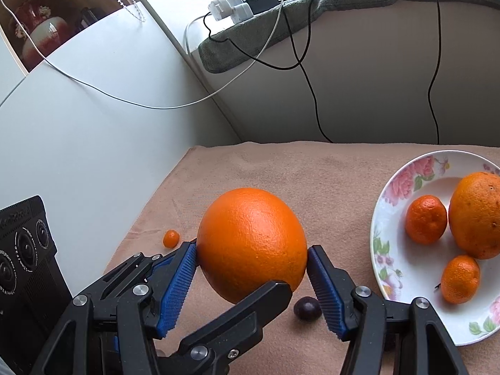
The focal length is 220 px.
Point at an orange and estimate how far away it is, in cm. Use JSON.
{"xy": [250, 239], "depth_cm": 9.8}
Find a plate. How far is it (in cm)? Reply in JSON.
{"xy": [408, 269], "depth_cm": 13.5}
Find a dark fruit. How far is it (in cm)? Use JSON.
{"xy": [307, 308], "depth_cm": 15.7}
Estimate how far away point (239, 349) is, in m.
0.066
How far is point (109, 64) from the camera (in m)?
0.312
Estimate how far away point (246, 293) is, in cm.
9.6
